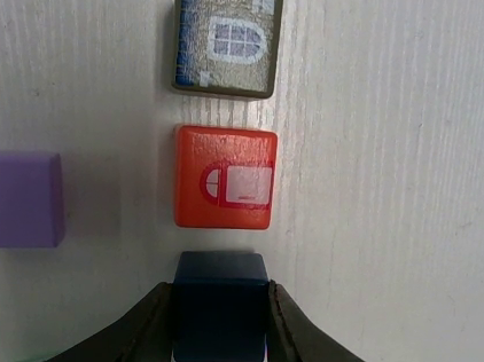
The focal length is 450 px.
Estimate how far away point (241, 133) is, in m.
0.132
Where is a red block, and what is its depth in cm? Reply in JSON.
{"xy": [225, 166], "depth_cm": 13.2}
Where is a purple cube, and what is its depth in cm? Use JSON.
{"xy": [8, 197], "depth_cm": 13.9}
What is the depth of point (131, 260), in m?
0.166
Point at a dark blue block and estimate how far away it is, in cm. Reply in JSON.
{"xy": [220, 286], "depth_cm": 13.9}
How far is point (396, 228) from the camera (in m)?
0.179
